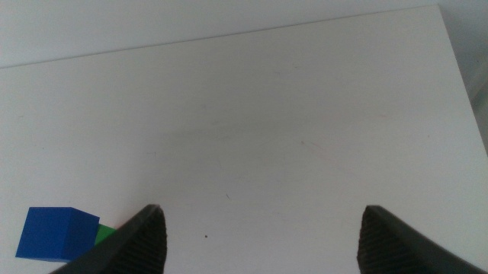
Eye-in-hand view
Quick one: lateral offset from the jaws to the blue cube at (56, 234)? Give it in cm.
20.2 centimetres to the left.
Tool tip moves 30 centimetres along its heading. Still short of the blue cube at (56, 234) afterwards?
No.
